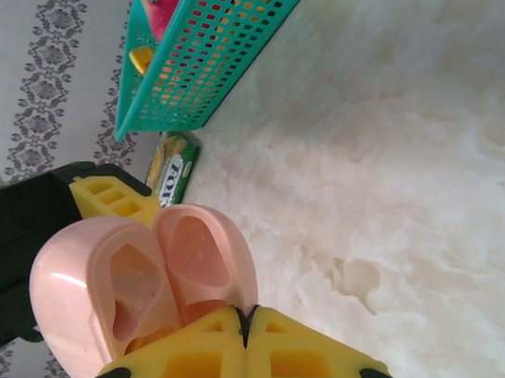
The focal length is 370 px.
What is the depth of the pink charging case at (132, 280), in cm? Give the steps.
Real size ≈ 5.0 cm
Edge pixels: (38, 324), (240, 231)
Apparent size = √((240 − 38)² + (324 − 231)²) = 222 px
Depth = focal length × real size ÷ apparent size = 370 × 5.0 ÷ 222 = 8.3 cm
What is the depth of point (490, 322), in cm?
15.5
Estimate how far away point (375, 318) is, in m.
0.206
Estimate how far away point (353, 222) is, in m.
0.234
